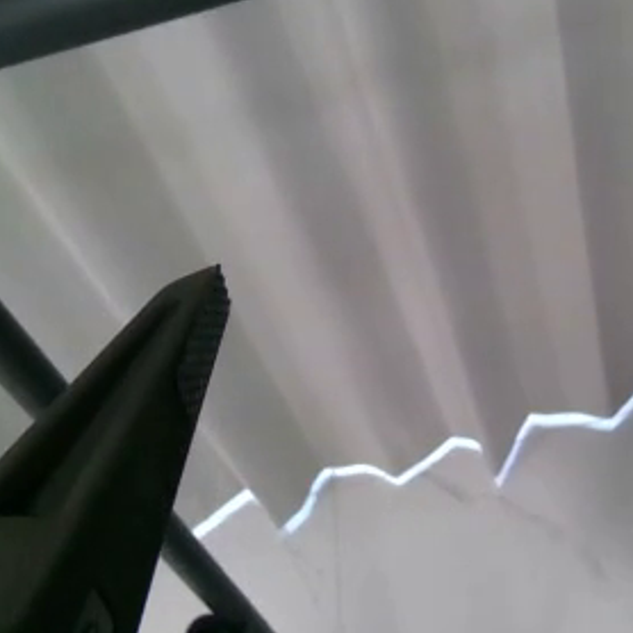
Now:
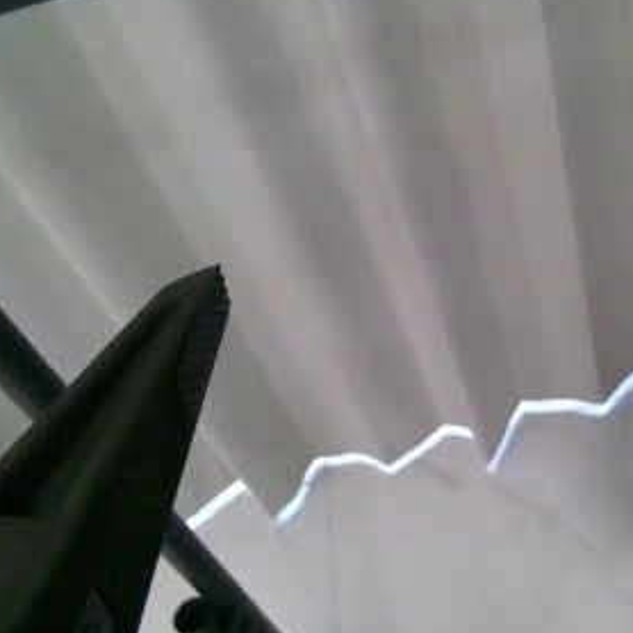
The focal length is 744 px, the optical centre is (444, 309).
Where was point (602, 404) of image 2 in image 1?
[610, 418]
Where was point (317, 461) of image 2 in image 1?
[325, 471]
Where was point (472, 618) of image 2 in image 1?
[477, 631]
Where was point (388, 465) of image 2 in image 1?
[395, 477]
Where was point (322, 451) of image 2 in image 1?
[329, 462]
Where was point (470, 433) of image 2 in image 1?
[477, 446]
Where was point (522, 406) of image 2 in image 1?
[530, 419]
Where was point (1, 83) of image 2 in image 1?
[22, 94]
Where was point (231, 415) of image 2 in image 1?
[237, 422]
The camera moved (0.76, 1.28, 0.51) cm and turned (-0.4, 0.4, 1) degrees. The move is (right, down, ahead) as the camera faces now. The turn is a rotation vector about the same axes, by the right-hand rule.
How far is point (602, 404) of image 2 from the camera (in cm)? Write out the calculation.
Match in image 1: (610, 418)
Lens distortion: small
Corrected for the turn = (610, 418) rotated by (0.4, -0.4, -1) degrees = (606, 410)
Parallax in y = 410 - 404 = 6 px, too small to triangulate
Depth ≈ 140.0 cm
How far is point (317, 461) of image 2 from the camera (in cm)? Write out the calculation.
Match in image 1: (325, 471)
Lens distortion: small
Corrected for the turn = (325, 471) rotated by (0.4, -0.4, -1) degrees = (323, 468)
Parallax in y = 468 - 461 = 7 px, too small to triangulate
Depth ≈ 141.0 cm
